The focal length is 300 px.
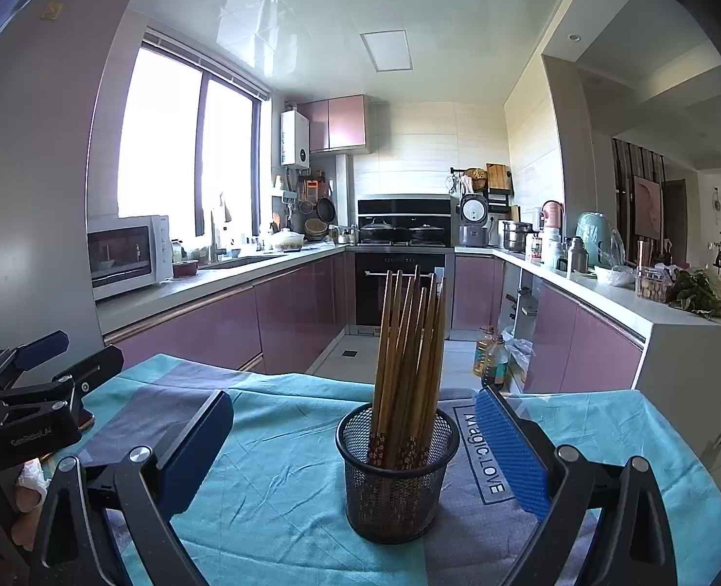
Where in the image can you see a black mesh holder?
(397,473)

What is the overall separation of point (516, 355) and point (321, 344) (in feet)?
4.195

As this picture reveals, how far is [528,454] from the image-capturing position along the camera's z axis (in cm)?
7.0

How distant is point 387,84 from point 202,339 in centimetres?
247.7

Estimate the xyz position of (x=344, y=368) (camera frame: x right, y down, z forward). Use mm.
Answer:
(-108, 513, 1987)

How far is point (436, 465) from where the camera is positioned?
0.159m

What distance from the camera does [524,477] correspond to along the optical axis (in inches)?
2.70

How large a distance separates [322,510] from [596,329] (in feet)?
2.854

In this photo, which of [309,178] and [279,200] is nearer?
[279,200]

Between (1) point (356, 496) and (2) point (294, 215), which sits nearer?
(1) point (356, 496)

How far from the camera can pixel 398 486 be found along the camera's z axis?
6.32 inches

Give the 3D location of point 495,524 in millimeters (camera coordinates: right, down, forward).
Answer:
(119, 196, 180)

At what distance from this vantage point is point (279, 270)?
1.420m

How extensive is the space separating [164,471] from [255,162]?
257.9 centimetres

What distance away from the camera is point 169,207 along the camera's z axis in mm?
1406

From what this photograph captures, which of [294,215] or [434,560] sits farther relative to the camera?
[294,215]

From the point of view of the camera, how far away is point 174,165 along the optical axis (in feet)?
4.578

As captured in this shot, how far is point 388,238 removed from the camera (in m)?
2.532
